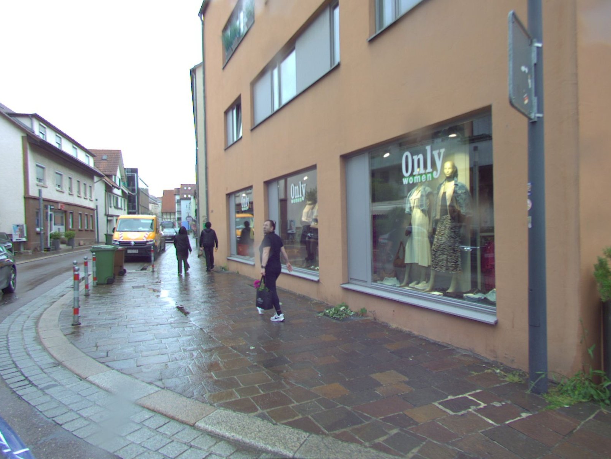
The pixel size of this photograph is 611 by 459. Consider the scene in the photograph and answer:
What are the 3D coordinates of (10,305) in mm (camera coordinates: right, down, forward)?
(-6234, 1559, 7855)

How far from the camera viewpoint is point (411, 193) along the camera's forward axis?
6.33m

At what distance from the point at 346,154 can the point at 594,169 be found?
3857 mm

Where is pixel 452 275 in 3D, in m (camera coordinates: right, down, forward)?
(2.15, 0.65, 5.65)

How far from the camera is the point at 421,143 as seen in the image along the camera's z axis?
5933mm

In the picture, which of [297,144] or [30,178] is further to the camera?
[30,178]

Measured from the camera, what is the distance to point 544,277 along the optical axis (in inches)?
141

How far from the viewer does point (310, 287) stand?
7832 millimetres

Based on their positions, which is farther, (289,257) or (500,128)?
(289,257)

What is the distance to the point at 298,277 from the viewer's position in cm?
829

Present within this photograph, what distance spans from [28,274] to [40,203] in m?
12.4

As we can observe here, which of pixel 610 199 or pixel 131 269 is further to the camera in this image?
pixel 131 269

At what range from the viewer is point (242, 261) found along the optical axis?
39.9 feet

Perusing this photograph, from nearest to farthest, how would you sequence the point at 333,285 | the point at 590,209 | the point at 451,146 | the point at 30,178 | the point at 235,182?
the point at 590,209, the point at 451,146, the point at 333,285, the point at 235,182, the point at 30,178

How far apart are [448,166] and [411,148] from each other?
0.90 m

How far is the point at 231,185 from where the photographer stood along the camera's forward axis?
42.2 ft

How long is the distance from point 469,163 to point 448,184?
0.39 m

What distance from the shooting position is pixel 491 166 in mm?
3929

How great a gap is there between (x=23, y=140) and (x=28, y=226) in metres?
5.25

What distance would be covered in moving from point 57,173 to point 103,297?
22693 millimetres

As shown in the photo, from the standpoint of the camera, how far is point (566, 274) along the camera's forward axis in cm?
345

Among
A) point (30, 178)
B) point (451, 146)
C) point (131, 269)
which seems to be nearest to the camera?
point (451, 146)

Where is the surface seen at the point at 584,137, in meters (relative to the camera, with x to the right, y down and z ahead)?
(2.34, -0.75, 3.29)
